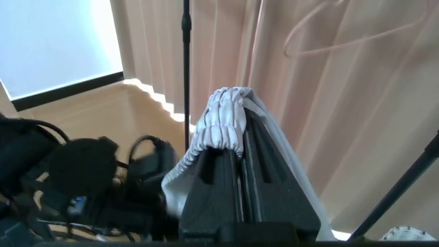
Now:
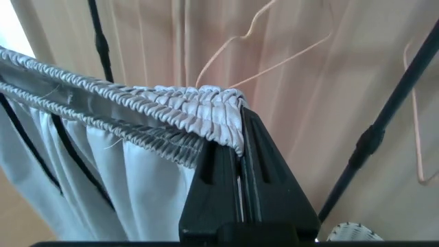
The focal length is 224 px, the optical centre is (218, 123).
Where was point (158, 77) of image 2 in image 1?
[225, 62]
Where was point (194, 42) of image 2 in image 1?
[266, 29]
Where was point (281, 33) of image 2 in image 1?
[359, 21]
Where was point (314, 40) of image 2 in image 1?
[397, 28]
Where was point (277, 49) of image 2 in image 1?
[352, 38]
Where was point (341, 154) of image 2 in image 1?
[411, 156]
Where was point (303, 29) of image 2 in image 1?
[385, 16]
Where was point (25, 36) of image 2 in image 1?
[114, 23]
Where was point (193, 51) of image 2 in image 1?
[264, 37]
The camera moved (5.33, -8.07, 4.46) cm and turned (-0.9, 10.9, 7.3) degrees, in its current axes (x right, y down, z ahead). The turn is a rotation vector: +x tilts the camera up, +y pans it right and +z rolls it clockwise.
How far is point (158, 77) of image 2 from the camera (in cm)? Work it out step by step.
Match in image 1: (225, 62)
Lens distortion: small
With the camera's turn undone = (225, 62) rotated by (0.9, -10.9, -7.3) degrees = (174, 60)
Parallax in y = 60 - 77 = -17 px
Pixels from centre = 60 - 123 = -63 px
Depth = (focal length * move down - pixels from centre * move ahead) / parallax = (224 * (-8.07) - (-63) * 4.46) / (-17) = (-1807.68 - (-280.98)) / (-17) = -1526.7 / (-17) = 89.8 cm
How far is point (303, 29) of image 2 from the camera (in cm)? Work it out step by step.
Match in image 1: (385, 16)
Lens distortion: small
With the camera's turn undone = (385, 16) rotated by (0.9, -10.9, -7.3) degrees = (314, 7)
Parallax in y = 7 - 29 = -22 px
Pixels from centre = 7 - 123 = -116 px
Depth = (focal length * move down - pixels from centre * move ahead) / parallax = (224 * (-8.07) - (-116) * 4.46) / (-22) = (-1807.68 - (-517.36)) / (-22) = -1290.32 / (-22) = 58.7 cm
